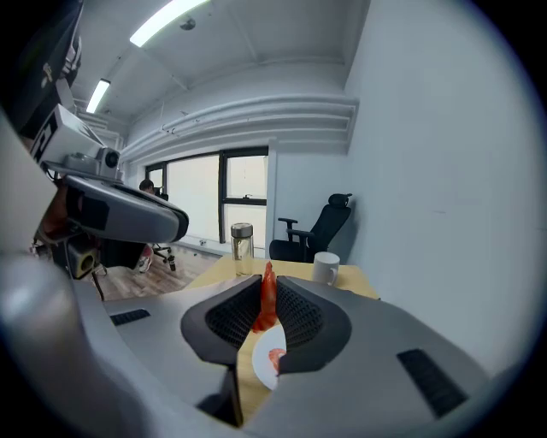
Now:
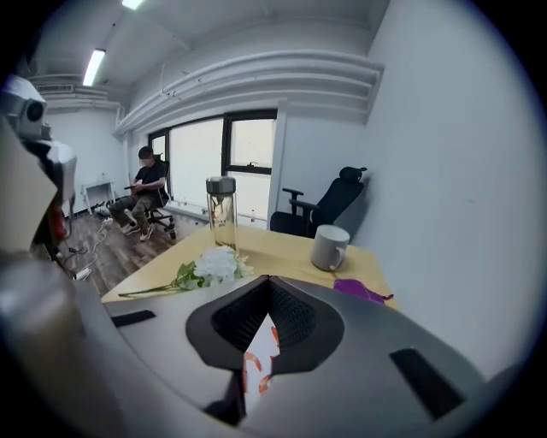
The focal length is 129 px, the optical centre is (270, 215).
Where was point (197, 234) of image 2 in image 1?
[214, 267]
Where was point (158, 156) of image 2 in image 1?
[158, 189]
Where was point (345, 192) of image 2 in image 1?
[335, 217]
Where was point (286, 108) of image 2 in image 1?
[276, 145]
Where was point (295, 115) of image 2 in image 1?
[284, 150]
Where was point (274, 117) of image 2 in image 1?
[266, 154]
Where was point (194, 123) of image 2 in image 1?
[191, 158]
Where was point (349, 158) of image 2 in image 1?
[335, 185]
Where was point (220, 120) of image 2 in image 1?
[216, 156]
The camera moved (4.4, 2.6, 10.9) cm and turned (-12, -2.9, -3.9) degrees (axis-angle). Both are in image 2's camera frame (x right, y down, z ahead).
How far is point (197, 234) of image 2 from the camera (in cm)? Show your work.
In image 1: (214, 267)
Lens distortion: too large to triangulate
Depth by eye ≈ 41.7 cm
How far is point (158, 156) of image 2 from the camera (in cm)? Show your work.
In image 1: (158, 189)
Lens distortion: too large to triangulate
Depth by eye ≈ 155.3 cm
